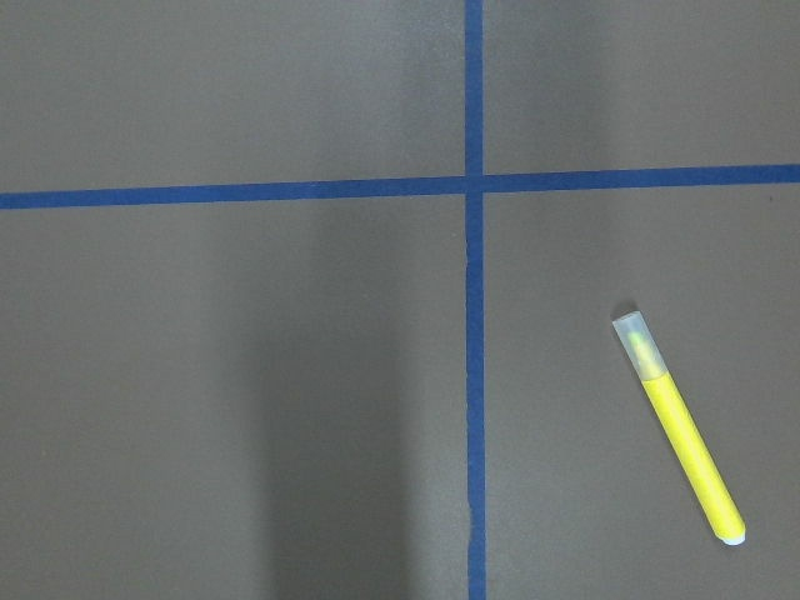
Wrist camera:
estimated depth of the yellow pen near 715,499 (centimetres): 31.0
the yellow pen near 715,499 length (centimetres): 13.5
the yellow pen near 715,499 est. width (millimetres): 16
